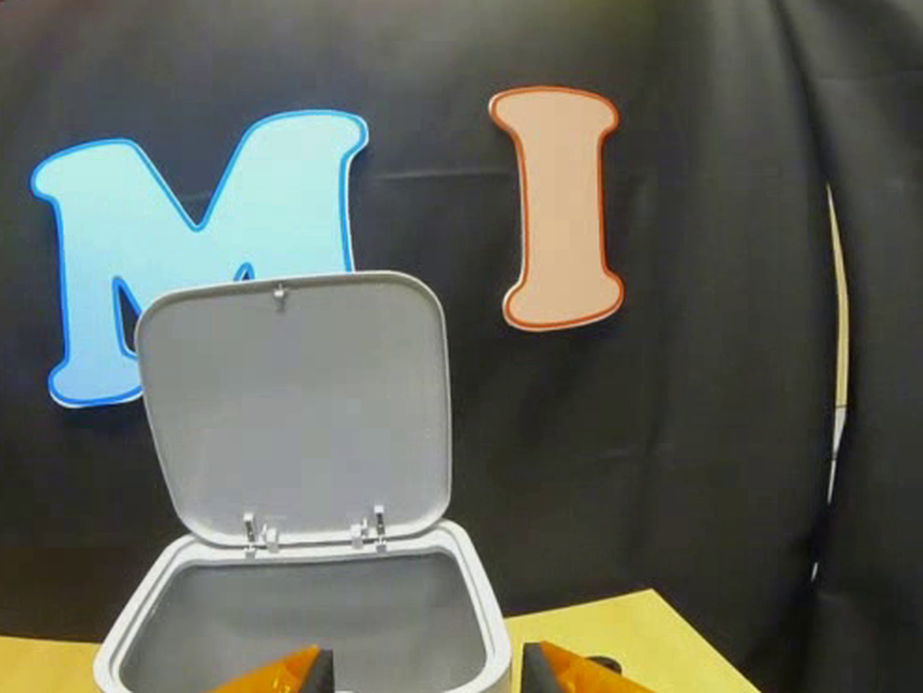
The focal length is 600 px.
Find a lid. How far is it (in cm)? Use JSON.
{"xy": [293, 362], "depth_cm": 33.4}
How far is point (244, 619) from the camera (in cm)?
39.4
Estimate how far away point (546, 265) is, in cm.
59.3
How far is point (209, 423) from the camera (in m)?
0.34
